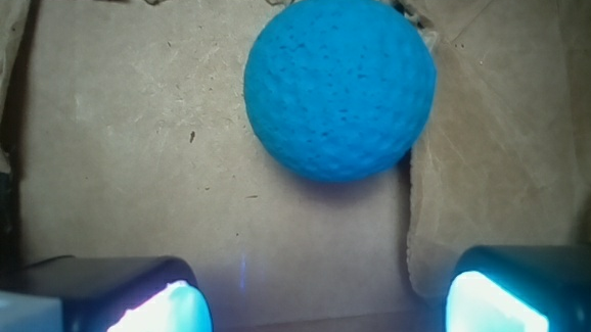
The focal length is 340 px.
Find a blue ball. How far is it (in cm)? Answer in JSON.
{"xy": [342, 72], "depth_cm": 5.6}
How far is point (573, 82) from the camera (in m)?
0.097
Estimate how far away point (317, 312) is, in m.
0.088
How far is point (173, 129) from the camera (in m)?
0.087
